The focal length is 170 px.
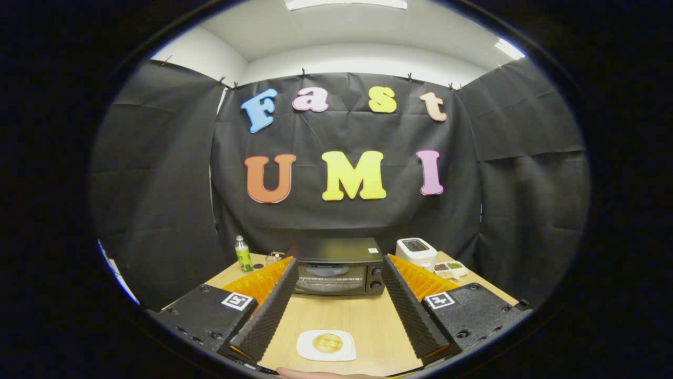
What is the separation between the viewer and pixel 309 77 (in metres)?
1.026

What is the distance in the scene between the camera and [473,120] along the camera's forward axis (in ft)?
2.992

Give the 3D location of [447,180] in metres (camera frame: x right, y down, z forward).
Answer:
(0.689, -0.117, 0.960)

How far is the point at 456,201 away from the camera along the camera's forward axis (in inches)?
37.40

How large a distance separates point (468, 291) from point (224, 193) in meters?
1.178

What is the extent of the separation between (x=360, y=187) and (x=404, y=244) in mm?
454

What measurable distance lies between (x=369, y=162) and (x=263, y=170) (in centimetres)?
64.0

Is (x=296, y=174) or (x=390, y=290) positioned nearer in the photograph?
(x=390, y=290)

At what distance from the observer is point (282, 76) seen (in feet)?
3.391

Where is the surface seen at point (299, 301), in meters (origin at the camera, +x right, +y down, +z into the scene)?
(-0.146, 0.427, 0.487)

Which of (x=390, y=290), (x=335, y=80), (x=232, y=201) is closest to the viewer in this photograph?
(x=390, y=290)

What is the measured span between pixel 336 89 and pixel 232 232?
133.6 cm

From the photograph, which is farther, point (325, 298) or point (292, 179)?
point (292, 179)

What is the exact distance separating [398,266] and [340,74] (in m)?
1.473

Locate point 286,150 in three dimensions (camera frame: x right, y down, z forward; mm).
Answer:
(-332, -320, 981)

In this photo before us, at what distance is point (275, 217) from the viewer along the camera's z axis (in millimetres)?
934

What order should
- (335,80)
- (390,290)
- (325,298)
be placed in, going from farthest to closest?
(335,80) → (325,298) → (390,290)

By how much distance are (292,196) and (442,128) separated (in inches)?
44.63

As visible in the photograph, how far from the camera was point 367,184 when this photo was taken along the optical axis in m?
0.974

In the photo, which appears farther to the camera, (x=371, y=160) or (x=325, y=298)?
(x=371, y=160)

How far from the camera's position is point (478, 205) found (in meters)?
0.928

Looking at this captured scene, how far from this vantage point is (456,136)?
0.968 m

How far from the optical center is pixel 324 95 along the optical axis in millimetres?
1013
